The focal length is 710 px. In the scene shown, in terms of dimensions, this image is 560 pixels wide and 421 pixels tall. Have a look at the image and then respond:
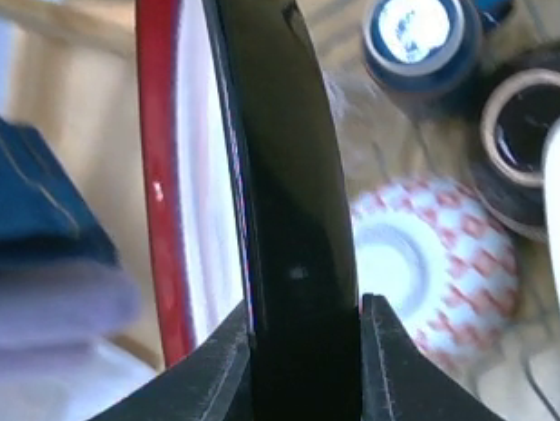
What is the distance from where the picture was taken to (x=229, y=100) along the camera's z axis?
113 mm

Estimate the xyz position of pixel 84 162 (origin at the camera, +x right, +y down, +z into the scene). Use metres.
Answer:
(-0.167, -0.041, 0.628)

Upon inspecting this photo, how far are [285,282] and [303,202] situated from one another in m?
0.015

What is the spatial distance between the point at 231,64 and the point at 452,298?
0.920ft

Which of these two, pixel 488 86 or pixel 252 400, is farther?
pixel 488 86

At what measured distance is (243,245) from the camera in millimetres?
111

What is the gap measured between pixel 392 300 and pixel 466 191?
82 millimetres

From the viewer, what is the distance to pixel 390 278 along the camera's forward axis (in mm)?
373

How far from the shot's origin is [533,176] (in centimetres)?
32.7

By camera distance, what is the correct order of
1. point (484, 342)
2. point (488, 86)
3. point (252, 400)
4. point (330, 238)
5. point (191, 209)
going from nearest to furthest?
point (252, 400)
point (330, 238)
point (191, 209)
point (488, 86)
point (484, 342)

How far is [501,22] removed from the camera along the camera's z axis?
15.20 inches

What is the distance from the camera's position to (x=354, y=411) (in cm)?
8.4

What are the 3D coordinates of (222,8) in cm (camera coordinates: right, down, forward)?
(-0.9, -3.3, 11.8)

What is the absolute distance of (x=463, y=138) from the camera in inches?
17.10

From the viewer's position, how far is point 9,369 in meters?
0.410

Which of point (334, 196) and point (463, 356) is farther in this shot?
point (463, 356)

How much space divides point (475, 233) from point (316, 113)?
0.268 metres

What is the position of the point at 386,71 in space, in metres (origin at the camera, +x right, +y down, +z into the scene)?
(0.054, -0.070, 0.356)

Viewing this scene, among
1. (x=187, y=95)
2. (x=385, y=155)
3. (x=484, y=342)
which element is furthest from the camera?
(x=385, y=155)

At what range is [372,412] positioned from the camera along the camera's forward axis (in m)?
0.085

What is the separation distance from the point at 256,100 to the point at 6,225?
26.2cm

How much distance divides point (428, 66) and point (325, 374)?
0.271 meters

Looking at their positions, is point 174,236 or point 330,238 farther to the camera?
point 174,236
